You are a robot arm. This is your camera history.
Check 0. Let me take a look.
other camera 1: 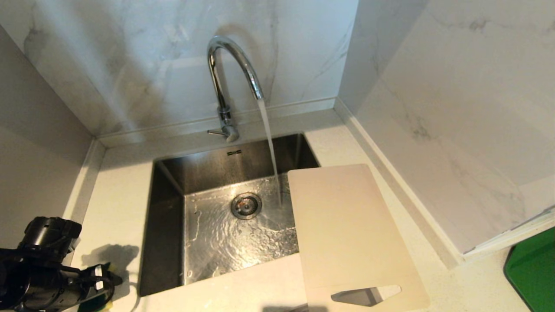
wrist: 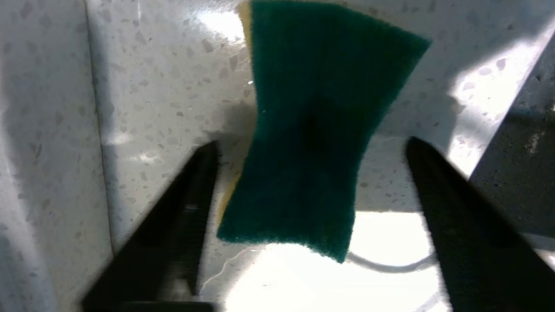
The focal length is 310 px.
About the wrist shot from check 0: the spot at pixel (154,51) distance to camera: 11 cm
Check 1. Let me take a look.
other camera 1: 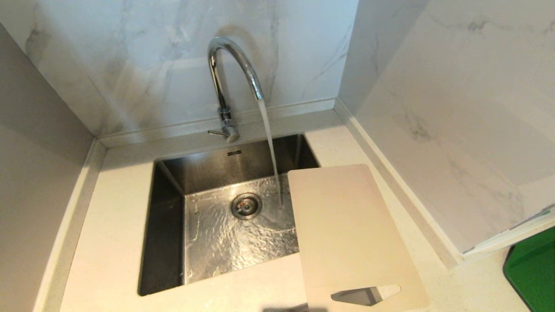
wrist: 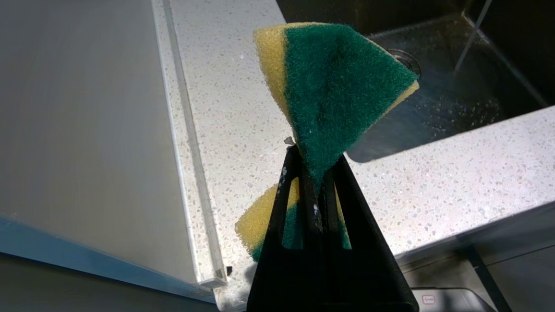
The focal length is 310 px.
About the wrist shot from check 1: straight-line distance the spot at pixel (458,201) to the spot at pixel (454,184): 2 cm
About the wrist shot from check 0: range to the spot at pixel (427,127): 12 cm
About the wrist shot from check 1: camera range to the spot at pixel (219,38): 45 cm
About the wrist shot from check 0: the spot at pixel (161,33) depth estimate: 11 cm
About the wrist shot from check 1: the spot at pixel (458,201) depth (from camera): 31 cm
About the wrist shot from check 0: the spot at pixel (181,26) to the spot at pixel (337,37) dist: 5 cm
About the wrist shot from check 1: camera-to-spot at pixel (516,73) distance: 63 cm
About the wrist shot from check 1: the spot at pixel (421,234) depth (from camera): 29 cm
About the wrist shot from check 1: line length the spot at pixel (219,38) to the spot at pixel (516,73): 60 cm
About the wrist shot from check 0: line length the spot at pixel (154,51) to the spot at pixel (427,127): 11 cm
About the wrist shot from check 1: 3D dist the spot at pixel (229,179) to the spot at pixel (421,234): 20 cm
